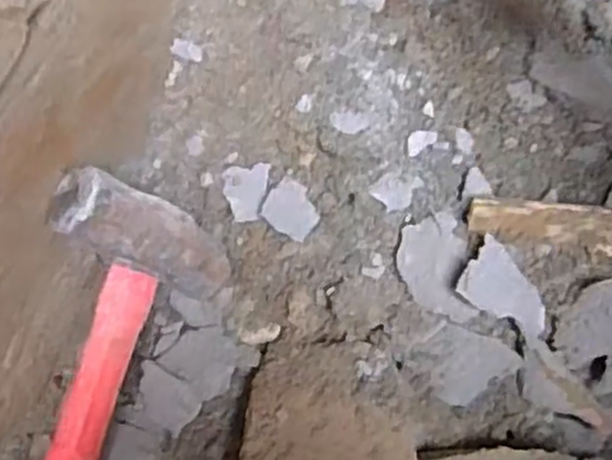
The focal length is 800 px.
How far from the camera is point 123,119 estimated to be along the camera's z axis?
19.24 inches

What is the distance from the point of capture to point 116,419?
1.631 ft

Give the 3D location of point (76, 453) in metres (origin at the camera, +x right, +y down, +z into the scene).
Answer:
(-0.124, 0.121, 0.437)

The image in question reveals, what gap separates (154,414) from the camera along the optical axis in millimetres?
499

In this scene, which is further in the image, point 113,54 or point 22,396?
point 22,396

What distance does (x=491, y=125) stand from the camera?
1.741ft

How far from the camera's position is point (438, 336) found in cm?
48.2

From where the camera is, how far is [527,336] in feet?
1.601

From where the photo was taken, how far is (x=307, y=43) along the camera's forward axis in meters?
0.504

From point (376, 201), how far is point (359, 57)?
0.098 meters

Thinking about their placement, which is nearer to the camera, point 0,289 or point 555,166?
point 0,289

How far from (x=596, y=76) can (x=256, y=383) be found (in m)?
0.295

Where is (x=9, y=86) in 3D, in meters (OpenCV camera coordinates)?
(-0.133, -0.064, 0.375)

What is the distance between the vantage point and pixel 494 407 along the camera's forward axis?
0.525 m

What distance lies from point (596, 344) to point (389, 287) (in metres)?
0.134

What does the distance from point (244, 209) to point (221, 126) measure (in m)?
0.052

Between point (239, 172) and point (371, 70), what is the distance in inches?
4.21

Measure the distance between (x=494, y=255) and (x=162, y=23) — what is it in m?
0.239

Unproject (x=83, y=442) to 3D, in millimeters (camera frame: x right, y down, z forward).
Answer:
(-121, 116, 439)

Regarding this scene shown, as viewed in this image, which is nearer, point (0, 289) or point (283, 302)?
point (0, 289)

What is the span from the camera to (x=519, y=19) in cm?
53.8
